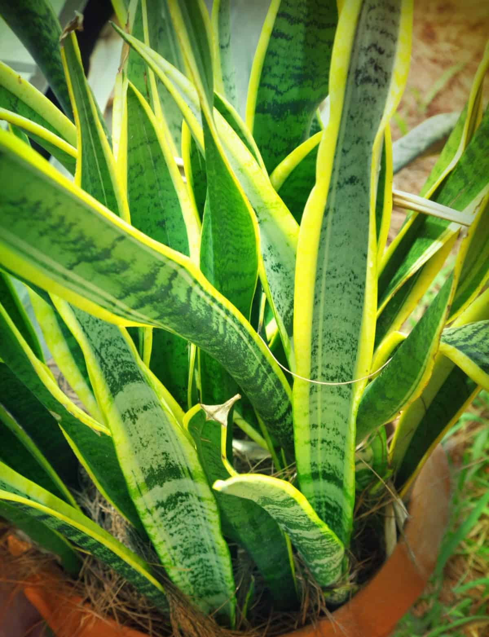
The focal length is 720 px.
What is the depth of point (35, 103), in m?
0.581
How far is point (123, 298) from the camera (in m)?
0.420
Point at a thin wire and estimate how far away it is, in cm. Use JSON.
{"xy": [322, 381], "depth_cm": 54.7}
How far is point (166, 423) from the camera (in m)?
0.541
